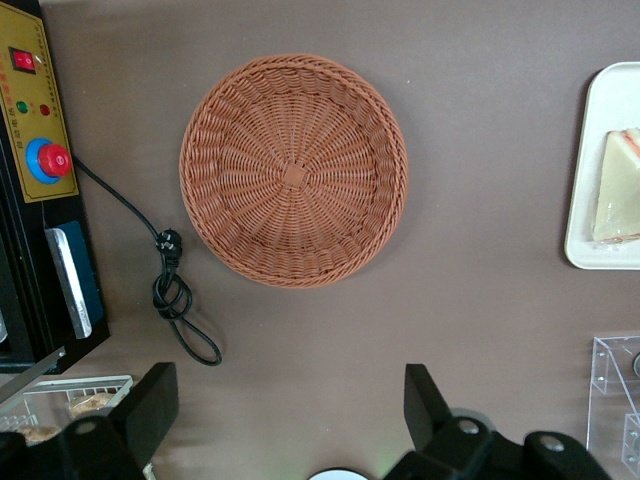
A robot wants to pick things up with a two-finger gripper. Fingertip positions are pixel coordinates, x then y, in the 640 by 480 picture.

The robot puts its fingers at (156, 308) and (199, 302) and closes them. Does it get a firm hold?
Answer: Yes

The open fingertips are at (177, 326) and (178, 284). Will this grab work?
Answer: No

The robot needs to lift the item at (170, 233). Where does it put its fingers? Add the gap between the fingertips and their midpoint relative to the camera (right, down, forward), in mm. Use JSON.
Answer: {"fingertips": [[149, 292], [199, 294]], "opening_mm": 79, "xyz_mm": [-228, 74, 595]}

